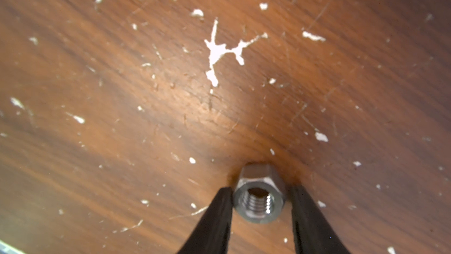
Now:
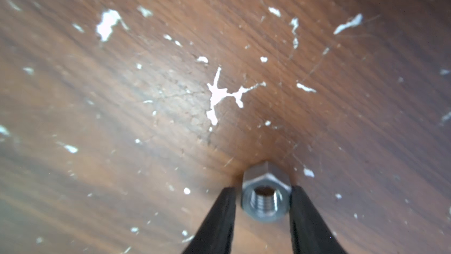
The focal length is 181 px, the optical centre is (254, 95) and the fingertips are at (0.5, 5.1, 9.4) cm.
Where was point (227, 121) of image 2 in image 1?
[229, 81]
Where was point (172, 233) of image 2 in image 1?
[181, 205]
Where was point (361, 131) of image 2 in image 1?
[382, 84]
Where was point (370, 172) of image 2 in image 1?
[394, 135]
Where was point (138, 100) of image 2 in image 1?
[136, 64]
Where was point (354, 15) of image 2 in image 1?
out of view
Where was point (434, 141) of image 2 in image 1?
out of view
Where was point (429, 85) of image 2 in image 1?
out of view
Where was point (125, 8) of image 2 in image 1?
out of view
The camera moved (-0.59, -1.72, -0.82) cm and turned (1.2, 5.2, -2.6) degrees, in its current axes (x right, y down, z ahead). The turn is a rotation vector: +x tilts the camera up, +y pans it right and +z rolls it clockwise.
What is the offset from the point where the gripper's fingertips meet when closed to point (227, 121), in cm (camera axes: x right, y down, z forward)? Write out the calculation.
In image 1: (229, 81)
Lens distortion: small
Without the rotation = (229, 81) rotated by (-1.2, -5.2, 2.6) degrees = (213, 83)
Shift in y = 83 − 121 = -38 px
Pixels from centre = 83 − 95 = -12 px
Depth = (focal length × move down − pixels from centre × move ahead) ÷ shift = (181 × (-1.72) − (-12) × (-0.82)) ÷ (-38) = (-311.32 − 9.84) ÷ (-38) = -321.16 ÷ (-38) = 8.5 cm
Right of the camera = (x − centre x) × depth ÷ focal length = (227 − 254) × 8.5 ÷ 181 = -1.3 cm
Down from the camera = (y − centre y) × depth ÷ focal length = (121 − 95) × 8.5 ÷ 181 = 1.2 cm
From the fingertips = (right, down, depth) − fingertips = (-1.3, 1.2, 8.5) − (0.5, 5.1, 9.4) = (-1.8, -3.9, -0.9) cm
Between the fingers? no
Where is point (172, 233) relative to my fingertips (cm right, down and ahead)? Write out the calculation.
In image 1: (181, 205)
Lens distortion: small, but non-square pixels can throw off triangulation
Estimated depth ≈ 10.6 cm
Right of the camera ≈ -4.8 cm
Down from the camera ≈ 7.6 cm
From the fingertips = (right, down, depth) − fingertips = (-4.8, 7.6, 10.6) − (0.5, 5.1, 9.4) = (-5.3, 2.5, 1.2) cm
Between the fingers? no
